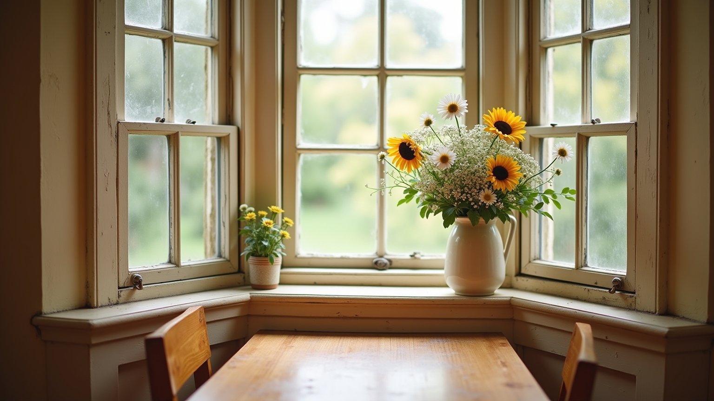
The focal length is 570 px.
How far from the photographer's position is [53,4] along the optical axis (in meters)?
1.77

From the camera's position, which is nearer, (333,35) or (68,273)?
(68,273)

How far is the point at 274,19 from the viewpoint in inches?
90.7

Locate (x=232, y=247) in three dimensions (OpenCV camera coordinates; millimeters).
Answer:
(-494, 187, 2270)

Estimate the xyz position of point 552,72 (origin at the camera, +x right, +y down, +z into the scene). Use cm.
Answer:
(76, -50, 224)

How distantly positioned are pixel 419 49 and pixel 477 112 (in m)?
0.35

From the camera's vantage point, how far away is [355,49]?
239 centimetres

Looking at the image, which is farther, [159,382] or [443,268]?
[443,268]

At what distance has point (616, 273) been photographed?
77.6 inches

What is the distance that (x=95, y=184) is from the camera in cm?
186

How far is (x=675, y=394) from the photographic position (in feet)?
5.55

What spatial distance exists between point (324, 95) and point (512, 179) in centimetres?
90

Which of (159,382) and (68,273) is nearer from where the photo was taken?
(159,382)

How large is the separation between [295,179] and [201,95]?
0.50 metres

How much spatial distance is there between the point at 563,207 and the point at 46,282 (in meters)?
1.80

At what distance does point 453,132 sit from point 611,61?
1.97 ft

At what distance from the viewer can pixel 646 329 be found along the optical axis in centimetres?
169

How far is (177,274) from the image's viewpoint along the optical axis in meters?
2.11

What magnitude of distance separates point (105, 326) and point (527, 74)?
5.79 ft

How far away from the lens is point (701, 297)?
172 cm

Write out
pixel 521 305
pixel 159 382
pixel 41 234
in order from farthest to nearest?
pixel 521 305, pixel 41 234, pixel 159 382

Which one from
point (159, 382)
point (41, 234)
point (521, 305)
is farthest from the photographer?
point (521, 305)

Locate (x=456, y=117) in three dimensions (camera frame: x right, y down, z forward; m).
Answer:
(0.37, -0.31, 2.11)
